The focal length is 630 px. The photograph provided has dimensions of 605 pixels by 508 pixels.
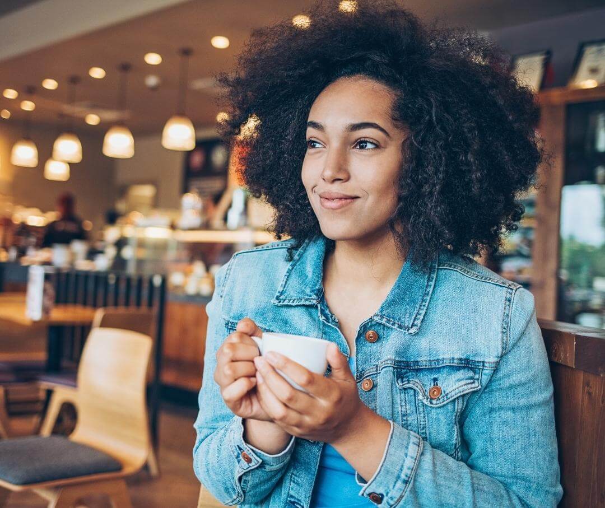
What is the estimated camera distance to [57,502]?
1777mm

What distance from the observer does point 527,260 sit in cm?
431

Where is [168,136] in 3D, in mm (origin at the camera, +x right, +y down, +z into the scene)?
(-1159, -1012, 5484)

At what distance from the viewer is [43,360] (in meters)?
3.62

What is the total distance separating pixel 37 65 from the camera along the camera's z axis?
6.72 metres

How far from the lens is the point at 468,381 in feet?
3.43

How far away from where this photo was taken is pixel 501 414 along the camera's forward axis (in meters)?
1.03

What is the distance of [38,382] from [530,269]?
10.1ft

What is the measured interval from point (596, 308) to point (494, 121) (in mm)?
3239

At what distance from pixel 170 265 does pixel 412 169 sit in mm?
4407

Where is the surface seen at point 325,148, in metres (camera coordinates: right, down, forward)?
(0.04, -0.20, 1.19)

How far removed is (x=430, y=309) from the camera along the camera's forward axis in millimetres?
1129

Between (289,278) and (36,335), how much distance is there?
5.13m

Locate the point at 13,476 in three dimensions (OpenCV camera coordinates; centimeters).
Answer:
(-78, 60, 171)

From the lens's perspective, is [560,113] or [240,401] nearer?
[240,401]

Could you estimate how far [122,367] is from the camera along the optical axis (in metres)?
2.13

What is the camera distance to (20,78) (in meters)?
7.30

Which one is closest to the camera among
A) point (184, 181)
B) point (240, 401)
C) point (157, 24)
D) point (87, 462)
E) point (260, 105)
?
point (240, 401)

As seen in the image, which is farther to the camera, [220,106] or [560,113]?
[560,113]

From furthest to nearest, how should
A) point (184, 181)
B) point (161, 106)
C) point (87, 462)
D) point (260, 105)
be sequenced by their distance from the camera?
point (184, 181)
point (161, 106)
point (87, 462)
point (260, 105)

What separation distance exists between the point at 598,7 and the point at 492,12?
0.73m

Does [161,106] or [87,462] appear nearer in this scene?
[87,462]

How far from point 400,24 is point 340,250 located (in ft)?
1.54
